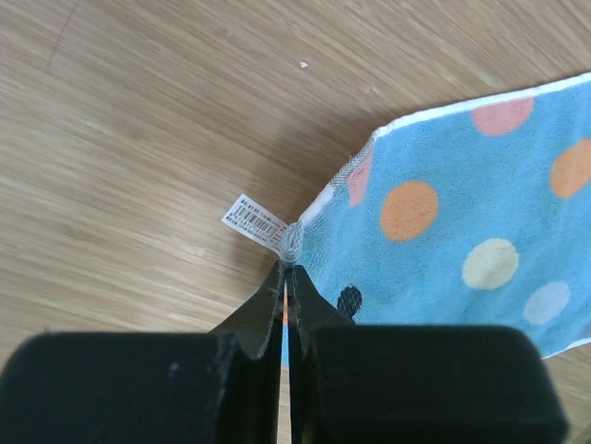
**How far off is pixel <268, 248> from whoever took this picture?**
around 247 mm

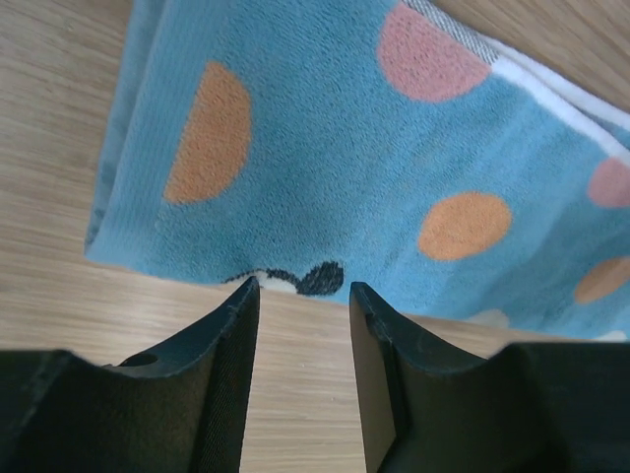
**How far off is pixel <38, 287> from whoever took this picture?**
around 162 mm

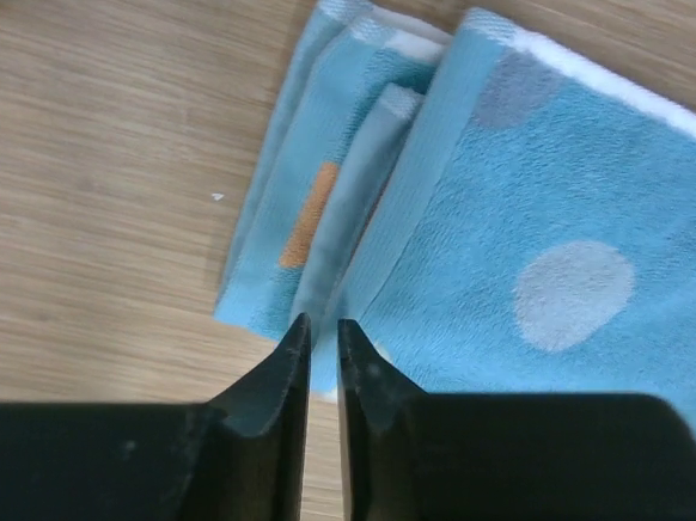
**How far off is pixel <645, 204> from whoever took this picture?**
around 163 mm

